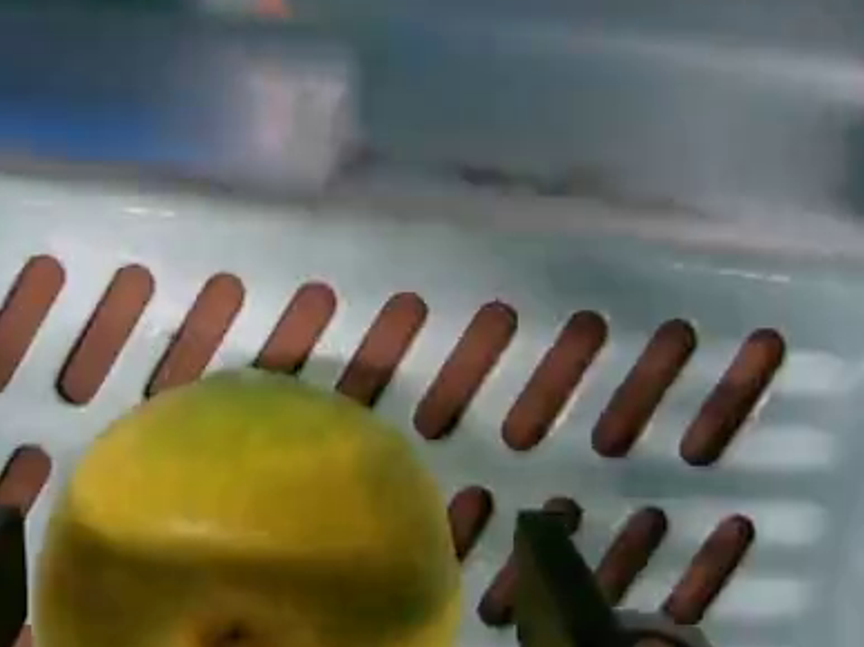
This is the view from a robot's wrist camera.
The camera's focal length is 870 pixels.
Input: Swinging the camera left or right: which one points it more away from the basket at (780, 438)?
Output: left
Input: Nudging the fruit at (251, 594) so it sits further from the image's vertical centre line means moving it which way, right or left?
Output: left
